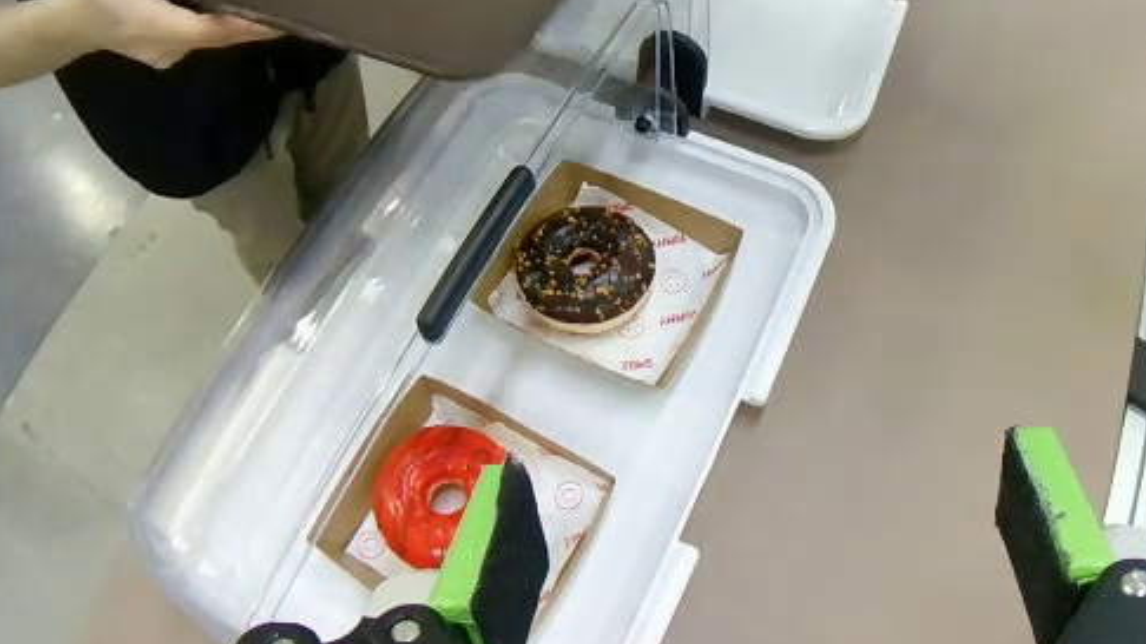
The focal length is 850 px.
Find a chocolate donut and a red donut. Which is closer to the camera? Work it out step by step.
Chocolate donut: at (585, 265), depth ≈ 56.5 cm
Red donut: at (444, 454), depth ≈ 48.6 cm
Depths: 48.6 < 56.5
Closer: red donut
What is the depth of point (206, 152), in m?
0.717
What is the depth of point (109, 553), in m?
1.223
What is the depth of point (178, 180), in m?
0.728
